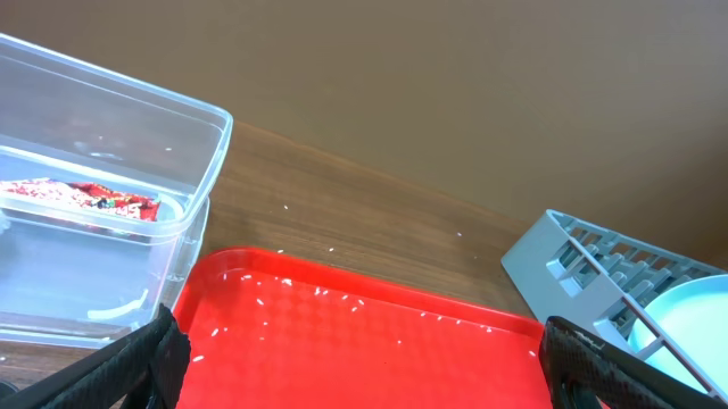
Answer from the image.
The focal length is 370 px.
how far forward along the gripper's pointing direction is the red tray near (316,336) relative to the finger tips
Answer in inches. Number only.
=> 5.9
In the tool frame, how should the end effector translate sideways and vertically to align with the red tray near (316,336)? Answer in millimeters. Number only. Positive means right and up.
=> [-38, -155]
